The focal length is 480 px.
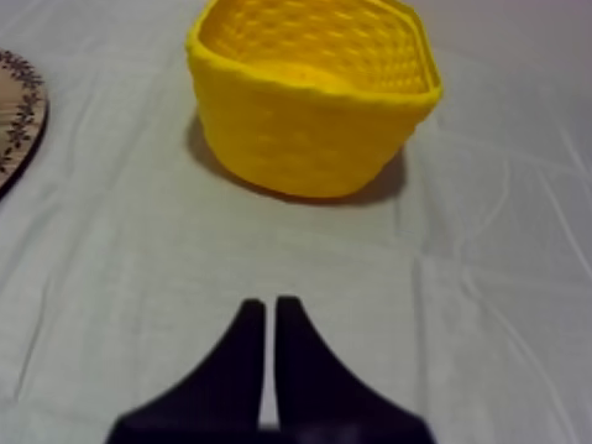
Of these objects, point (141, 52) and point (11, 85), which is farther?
point (141, 52)

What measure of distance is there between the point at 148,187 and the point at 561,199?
0.396m

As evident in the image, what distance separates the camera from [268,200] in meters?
0.360

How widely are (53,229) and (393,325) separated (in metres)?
0.241

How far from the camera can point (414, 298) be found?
32.6 centimetres

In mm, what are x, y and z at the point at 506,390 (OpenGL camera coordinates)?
(142, -113, -289)

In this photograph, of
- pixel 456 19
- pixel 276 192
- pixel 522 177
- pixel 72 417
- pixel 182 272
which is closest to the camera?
pixel 72 417

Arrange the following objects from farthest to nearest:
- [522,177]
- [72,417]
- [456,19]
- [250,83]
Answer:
1. [456,19]
2. [522,177]
3. [250,83]
4. [72,417]

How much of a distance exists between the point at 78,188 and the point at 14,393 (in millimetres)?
163

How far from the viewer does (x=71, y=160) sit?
349 millimetres

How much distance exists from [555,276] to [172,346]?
0.313m

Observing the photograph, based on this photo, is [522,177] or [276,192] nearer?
[276,192]

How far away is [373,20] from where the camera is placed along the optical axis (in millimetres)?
441

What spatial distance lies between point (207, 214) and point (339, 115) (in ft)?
0.389

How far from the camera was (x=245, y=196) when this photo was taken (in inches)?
14.16

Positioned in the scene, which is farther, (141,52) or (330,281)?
(141,52)

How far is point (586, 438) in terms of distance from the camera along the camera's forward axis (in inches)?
10.69

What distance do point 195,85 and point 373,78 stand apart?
0.211 metres

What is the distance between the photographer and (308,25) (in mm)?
459

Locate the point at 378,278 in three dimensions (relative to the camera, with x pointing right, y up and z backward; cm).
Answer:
(5.8, -4.0, -33.2)

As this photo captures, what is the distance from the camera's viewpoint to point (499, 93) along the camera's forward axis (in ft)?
1.852

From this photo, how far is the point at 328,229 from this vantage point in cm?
35.3

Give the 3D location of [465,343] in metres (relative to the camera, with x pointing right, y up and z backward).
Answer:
(0.117, -0.083, -0.309)
